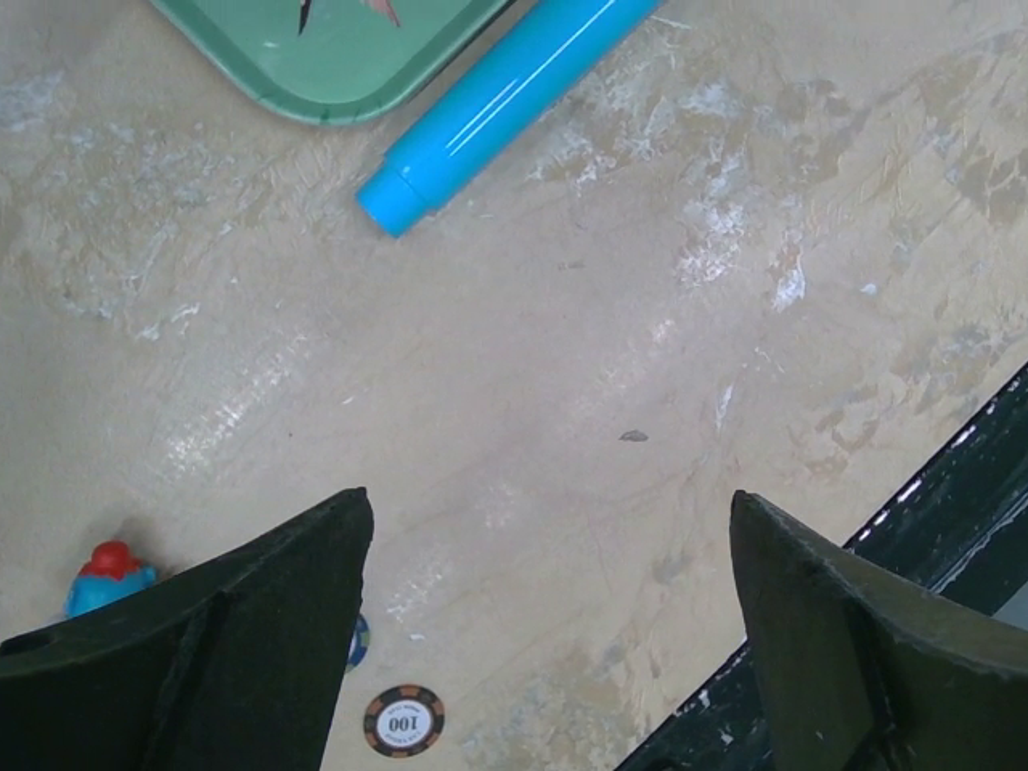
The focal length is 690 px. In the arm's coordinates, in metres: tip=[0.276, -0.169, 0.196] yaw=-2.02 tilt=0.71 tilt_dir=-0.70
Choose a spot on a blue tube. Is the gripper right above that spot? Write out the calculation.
Blue tube: at (423, 185)
Where the gripper would land: (482, 383)
Error right in the image ≈ -0.025 m
Error up in the image ≈ 0.086 m
Image right, in the arm's axes = (cos(yaw), sin(yaw)) = (cos(-2.02), sin(-2.02)) = (-0.434, -0.901)
Image up, in the arm's axes = (-sin(yaw), cos(yaw)) = (0.901, -0.434)
Move = error right · image right + error up · image up = -0.025 · (-0.434, -0.901) + 0.086 · (0.901, -0.434) = (0.088, -0.015) m
Target = tip + move = (0.276, -0.169) + (0.088, -0.015) = (0.364, -0.184) m
Length of the move = √(0.088² + (-0.015)²) = 0.089 m
Lined up (within 0.02 m)? 0.089 ≥ 0.02, so no
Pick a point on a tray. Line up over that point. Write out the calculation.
Tray: at (338, 73)
Where the gripper would land: (482, 383)
Error right in the image ≈ -0.058 m
Error up in the image ≈ 0.132 m
Image right, in the arm's axes = (cos(yaw), sin(yaw)) = (cos(-2.02), sin(-2.02)) = (-0.434, -0.901)
Image up, in the arm's axes = (-sin(yaw), cos(yaw)) = (0.901, -0.434)
Move = error right · image right + error up · image up = -0.058 · (-0.434, -0.901) + 0.132 · (0.901, -0.434) = (0.144, -0.005) m
Target = tip + move = (0.276, -0.169) + (0.144, -0.005) = (0.420, -0.174) m
Length of the move = √(0.144² + (-0.005)²) = 0.144 m
Lined up to begin with (within 0.02 m)? 0.144 ≥ 0.02, so no
